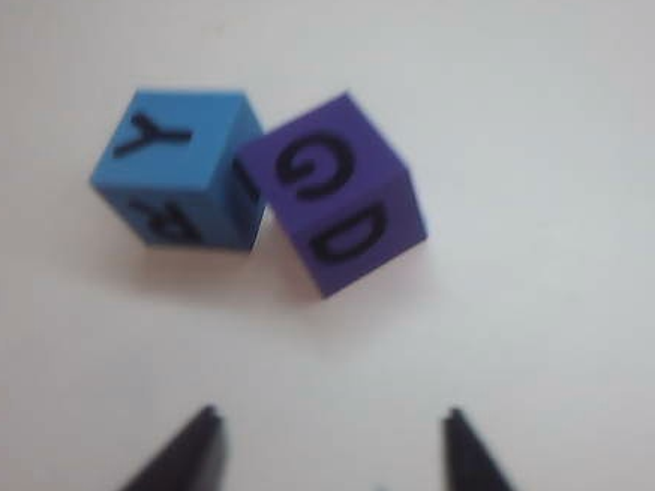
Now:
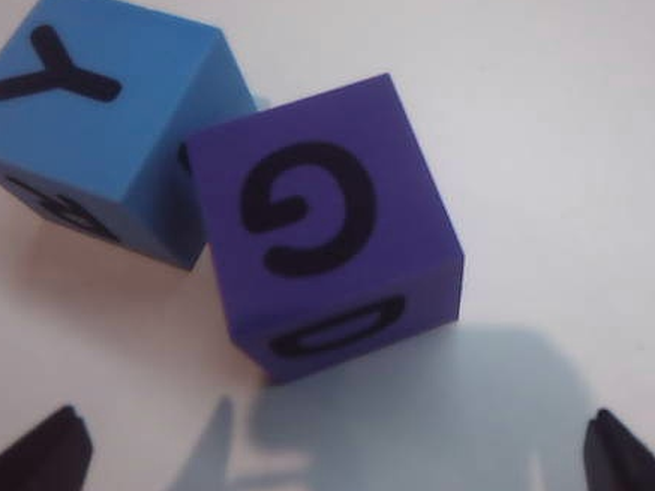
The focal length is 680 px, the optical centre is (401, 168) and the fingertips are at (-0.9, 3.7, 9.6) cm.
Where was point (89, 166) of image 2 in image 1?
[182, 175]
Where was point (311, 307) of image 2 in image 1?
[328, 212]
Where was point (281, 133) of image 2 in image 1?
[291, 134]
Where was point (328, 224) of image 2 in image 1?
[328, 171]
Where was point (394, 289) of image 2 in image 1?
[375, 196]
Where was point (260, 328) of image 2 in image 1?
[302, 233]
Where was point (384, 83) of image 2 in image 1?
[347, 96]
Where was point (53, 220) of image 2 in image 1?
[154, 243]
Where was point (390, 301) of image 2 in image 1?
[375, 209]
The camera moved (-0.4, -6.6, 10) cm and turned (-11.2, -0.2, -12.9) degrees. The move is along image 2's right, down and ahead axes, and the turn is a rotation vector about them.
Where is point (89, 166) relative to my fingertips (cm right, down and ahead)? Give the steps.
Match in image 1: (182, 175)
Lens distortion: small
Corrected for the turn = (182, 175) rotated by (11.2, 0.2, 12.9) degrees = (199, -9)
Disparity in y = -9 - 166 = -175 px
Pixels from centre = -9 - 168 = -177 px
Depth = (focal length × move down - pixels from centre × move ahead) / disparity = (680 × (-6.6) - (-177) × 10) / (-175) = (-4488 - (-1770)) / (-175) = -2718 / (-175) = 15.5 cm
Right of the camera = (x - centre x) × depth / focal length = (89 - 401) × 15.5 / 680 = -7.1 cm
Down from the camera = (y - centre y) × depth / focal length = (166 - 168) × 15.5 / 680 = 0.0 cm
Offset = (right, down, depth) - fingertips = (-7.1, 0.0, 15.5) - (-0.9, 3.7, 9.6) = (-6.2, -3.7, 5.9) cm
Is that point where the fingertips would close? no
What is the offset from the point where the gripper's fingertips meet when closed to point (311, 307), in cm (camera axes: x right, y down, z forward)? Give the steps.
Match in image 1: (328, 212)
Lens distortion: small
Corrected for the turn = (328, 212) rotated by (11.2, 0.2, 12.9) degrees = (337, 62)
Disparity in y = 62 - 307 = -245 px
Pixels from centre = 62 - 168 = -106 px
Depth = (focal length × move down - pixels from centre × move ahead) / disparity = (680 × (-6.6) - (-106) × 10) / (-245) = (-4488 - (-1060)) / (-245) = -3428 / (-245) = 14.0 cm
Right of the camera = (x - centre x) × depth / focal length = (311 - 401) × 14.0 / 680 = -1.9 cm
Down from the camera = (y - centre y) × depth / focal length = (307 - 168) × 14.0 / 680 = 2.9 cm
Offset = (right, down, depth) - fingertips = (-1.9, 2.9, 14.0) - (-0.9, 3.7, 9.6) = (-1.0, -0.8, 4.4) cm
Is that point where the fingertips would close? no
